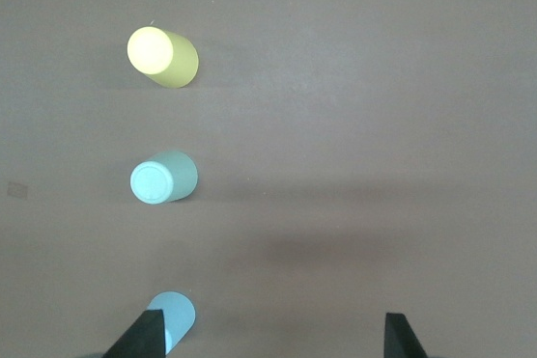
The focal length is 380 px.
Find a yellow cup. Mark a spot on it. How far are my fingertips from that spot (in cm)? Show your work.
Where the fingertips would meet: at (278, 320), depth ≈ 16.4 cm
Yellow cup: at (159, 53), depth ≈ 45.4 cm
Forward = object depth − fingertip depth = 45.4 − 16.4 = 29.0 cm
Right of the fingertips ≈ -16.4 cm
Down from the fingertips ≈ -22.0 cm
Straight-line distance = √(forward² + right² + down²) = √(29.0² + (-16.4)² + (-22.0)²) = 39.9 cm
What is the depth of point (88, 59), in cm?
53.6
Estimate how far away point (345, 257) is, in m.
0.58
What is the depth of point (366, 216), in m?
0.57
